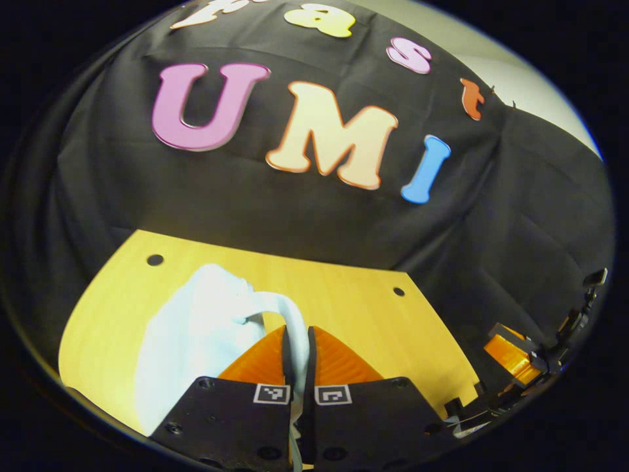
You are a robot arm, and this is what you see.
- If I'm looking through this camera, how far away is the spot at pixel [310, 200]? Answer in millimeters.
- 626 mm
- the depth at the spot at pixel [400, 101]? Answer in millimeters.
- 501 mm
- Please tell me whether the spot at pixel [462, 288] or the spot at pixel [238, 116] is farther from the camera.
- the spot at pixel [462, 288]
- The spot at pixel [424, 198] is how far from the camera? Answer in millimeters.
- 726 mm
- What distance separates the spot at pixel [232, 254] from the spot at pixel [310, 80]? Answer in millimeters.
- 643 mm
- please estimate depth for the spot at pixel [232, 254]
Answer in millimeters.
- 641 mm
